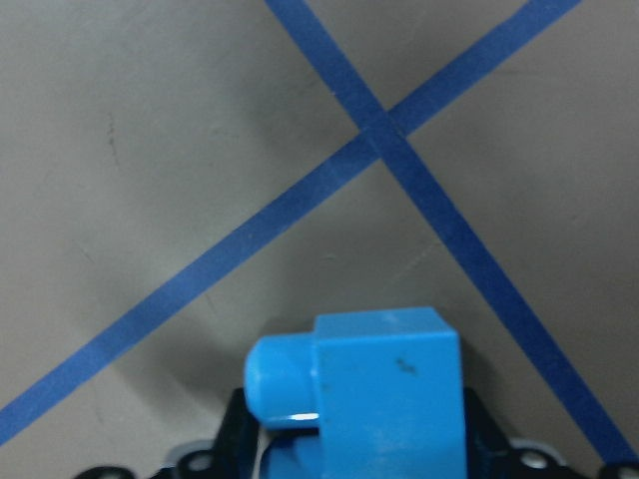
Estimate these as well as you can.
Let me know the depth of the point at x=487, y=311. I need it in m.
0.159 m
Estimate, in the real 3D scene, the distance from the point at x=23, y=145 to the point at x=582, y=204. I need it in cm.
18.6 cm
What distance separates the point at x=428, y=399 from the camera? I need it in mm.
125 mm
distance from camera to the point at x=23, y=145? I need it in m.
0.155 m
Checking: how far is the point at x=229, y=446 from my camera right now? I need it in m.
0.121 m
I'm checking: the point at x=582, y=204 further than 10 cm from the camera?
yes
